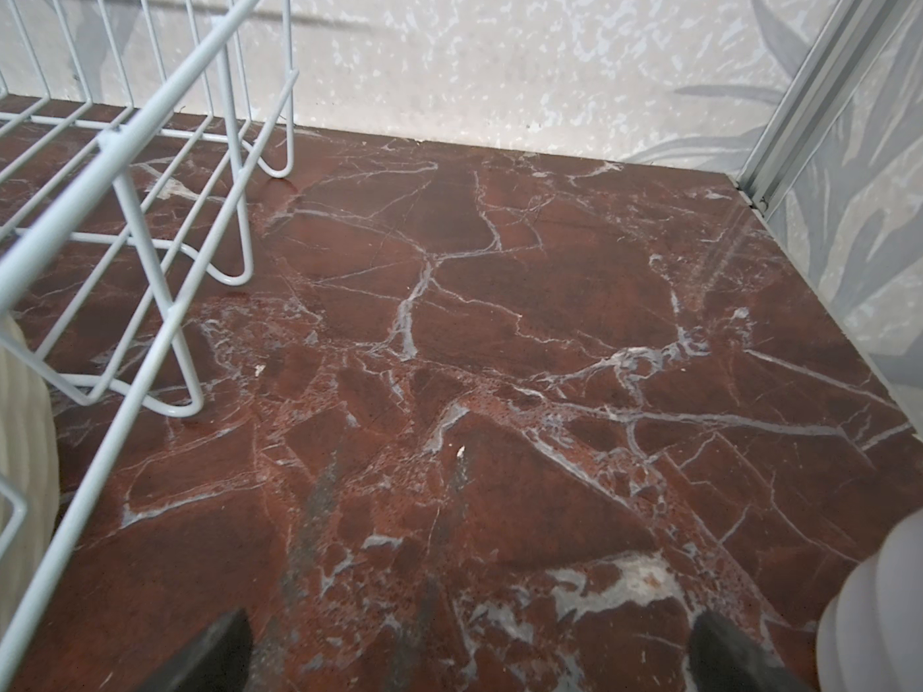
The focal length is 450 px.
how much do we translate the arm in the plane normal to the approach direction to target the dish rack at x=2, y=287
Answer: 78mm to the left, 67mm up.
